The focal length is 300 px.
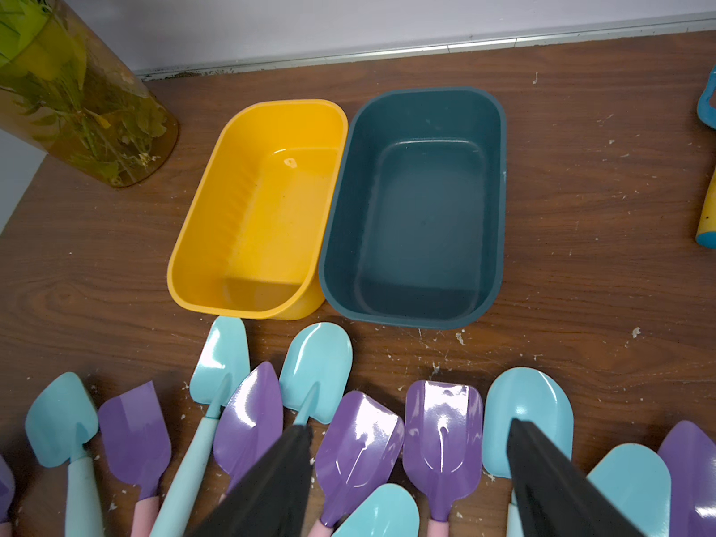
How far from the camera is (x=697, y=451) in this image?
0.202 metres

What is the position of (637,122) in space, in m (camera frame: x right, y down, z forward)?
(0.330, -0.161, 0.315)

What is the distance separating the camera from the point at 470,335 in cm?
29.3

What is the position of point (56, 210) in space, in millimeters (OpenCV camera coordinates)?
(-484, -88, 562)

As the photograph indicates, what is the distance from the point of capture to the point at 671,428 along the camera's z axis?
22.1 centimetres

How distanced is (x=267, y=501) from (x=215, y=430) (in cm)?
30.6

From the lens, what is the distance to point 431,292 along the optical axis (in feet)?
1.036

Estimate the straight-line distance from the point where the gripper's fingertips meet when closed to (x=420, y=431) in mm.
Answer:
195

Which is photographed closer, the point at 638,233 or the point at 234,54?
the point at 638,233

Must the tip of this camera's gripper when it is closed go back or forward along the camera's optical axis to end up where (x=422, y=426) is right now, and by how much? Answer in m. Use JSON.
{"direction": "forward", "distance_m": 0.172}

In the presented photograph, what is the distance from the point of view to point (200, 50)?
55.4 centimetres

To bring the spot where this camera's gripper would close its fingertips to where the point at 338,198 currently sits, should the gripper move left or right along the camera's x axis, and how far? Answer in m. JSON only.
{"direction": "left", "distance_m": 0.035}

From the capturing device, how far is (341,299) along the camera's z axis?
31.0cm

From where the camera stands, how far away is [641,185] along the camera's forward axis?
29.1 cm

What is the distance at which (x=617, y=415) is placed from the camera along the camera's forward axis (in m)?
0.235

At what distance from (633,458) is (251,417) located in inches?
13.33

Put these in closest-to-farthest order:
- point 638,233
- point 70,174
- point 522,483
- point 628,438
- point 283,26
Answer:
point 522,483 < point 628,438 < point 638,233 < point 283,26 < point 70,174

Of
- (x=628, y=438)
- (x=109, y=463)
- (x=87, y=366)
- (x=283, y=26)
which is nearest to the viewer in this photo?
(x=628, y=438)

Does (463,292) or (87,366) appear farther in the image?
(87,366)

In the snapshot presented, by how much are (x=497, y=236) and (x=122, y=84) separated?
0.532 m

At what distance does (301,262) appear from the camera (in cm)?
38.2

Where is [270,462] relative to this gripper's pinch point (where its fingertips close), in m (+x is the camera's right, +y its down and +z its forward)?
(-0.040, -0.005, -0.011)

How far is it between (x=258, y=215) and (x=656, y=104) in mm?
511

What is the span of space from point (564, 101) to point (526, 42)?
0.384ft

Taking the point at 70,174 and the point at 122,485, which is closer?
the point at 122,485

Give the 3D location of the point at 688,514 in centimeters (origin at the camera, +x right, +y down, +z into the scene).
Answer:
(25.6, 17.9, 20.0)

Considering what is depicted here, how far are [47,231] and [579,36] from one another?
2.771ft
